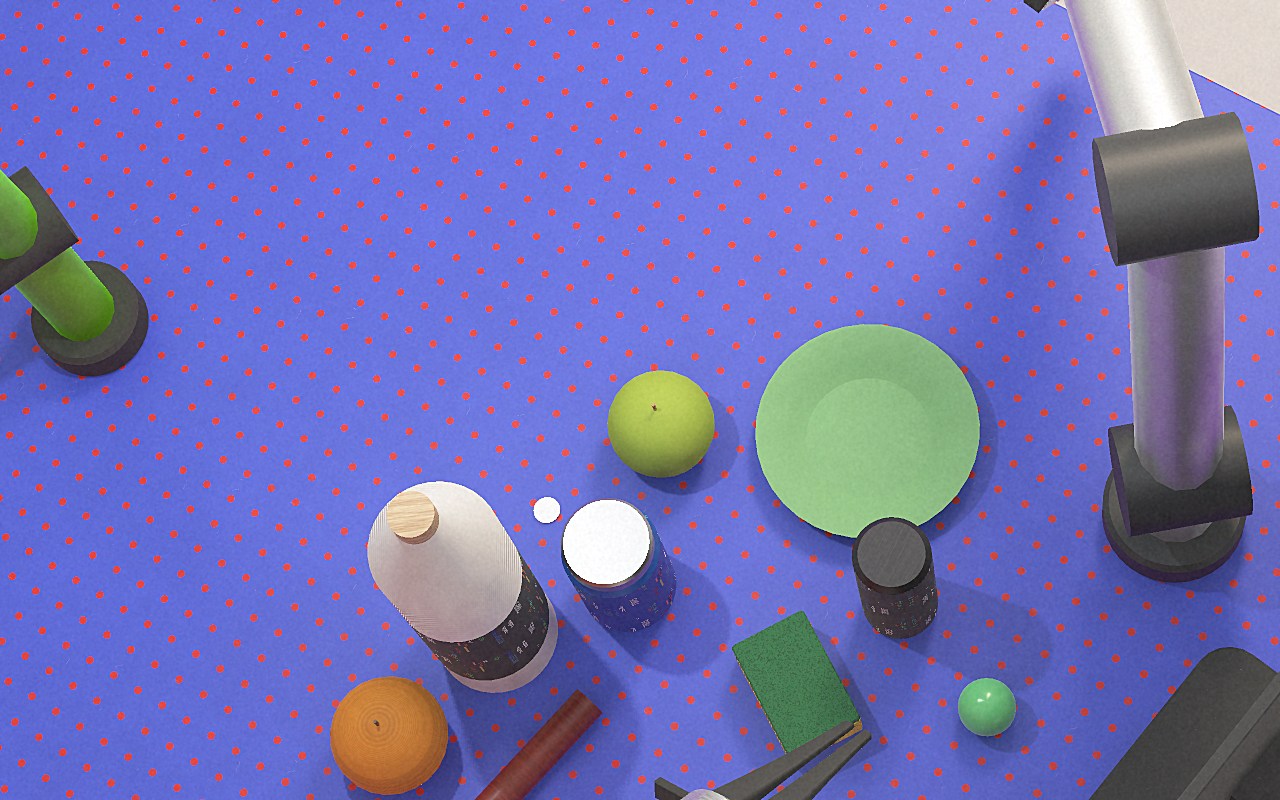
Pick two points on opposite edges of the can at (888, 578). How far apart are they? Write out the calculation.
True span ≈ 5.1 cm
Opposite edges: (857, 585), (933, 570)
Span in the image = sqrt((933 - 857)^2 + (585 - 570)^2) = 77 px
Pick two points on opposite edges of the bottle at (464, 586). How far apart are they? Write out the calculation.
True span ≈ 8.5 cm
Opposite edges: (414, 629), (514, 546)
Span in the image = sqrt((514 - 414)^2 + (629 - 546)^2) = 130 px
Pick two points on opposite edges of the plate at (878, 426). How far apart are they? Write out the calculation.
True span ≈ 15.8 cm
Opposite edges: (757, 450), (976, 407)
Span in the image = sqrt((976 - 757)^2 + (450 - 407)^2) = 223 px
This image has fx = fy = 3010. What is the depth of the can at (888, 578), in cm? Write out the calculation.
Distance from the camera = focal length * true span / span in the image = 3010 * 5.1 / 77 = 199.4 cm
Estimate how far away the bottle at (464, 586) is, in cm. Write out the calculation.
Distance from the camera = focal length * true span / span in the image = 3010 * 8.5 / 130 = 196.8 cm
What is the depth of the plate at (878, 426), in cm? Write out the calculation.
Distance from the camera = focal length * true span / span in the image = 3010 * 15.8 / 223 = 213.3 cm
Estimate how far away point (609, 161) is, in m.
2.247
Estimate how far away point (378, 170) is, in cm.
226.8
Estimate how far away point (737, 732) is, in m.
2.101
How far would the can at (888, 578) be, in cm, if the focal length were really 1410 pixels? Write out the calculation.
Distance from the camera = focal length * true span / span in the image = 1410 * 5.1 / 77 = 93.4 cm
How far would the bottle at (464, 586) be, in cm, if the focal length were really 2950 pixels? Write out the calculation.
Distance from the camera = focal length * true span / span in the image = 2950 * 8.5 / 130 = 192.9 cm
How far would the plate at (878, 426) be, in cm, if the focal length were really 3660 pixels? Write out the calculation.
Distance from the camera = focal length * true span / span in the image = 3660 * 15.8 / 223 = 259.3 cm
